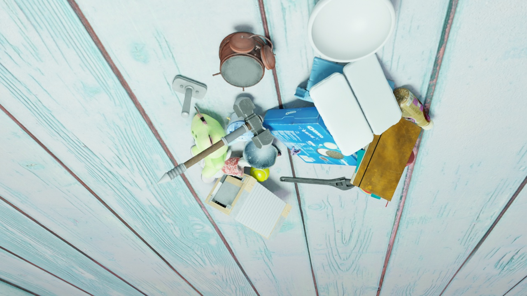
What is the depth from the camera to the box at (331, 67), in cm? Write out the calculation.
Edges: (312, 61), (394, 88)
Actual size across the view ≈ 22.0 cm
Size in pixels = √((394 - 312)² + (88 - 61)²) = 86 px
Focal length ≈ 380 px
Depth = focal length × actual size / size in pixels = 380 × 22.0 / 86 = 97.2 cm
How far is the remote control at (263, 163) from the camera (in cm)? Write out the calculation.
Edges: (239, 160), (281, 155)
Actual size across the view ≈ 13.7 cm
Size in pixels = √((281 - 239)² + (160 - 155)²) = 42 px
Depth = focal length × actual size / size in pixels = 380 × 13.7 / 42 = 124.0 cm
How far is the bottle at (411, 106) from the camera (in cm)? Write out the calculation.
Edges: (401, 87), (424, 129)
Actual size across the view ≈ 13.0 cm
Size in pixels = √((424 - 401)² + (129 - 87)²) = 48 px
Depth = focal length × actual size / size in pixels = 380 × 13.0 / 48 = 102.9 cm
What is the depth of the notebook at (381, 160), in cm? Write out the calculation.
Edges: (404, 118), (371, 193)
Actual size across the view ≈ 23.1 cm
Size in pixels = √((404 - 371)² + (193 - 118)²) = 82 px
Depth = focal length × actual size / size in pixels = 380 × 23.1 / 82 = 107.0 cm
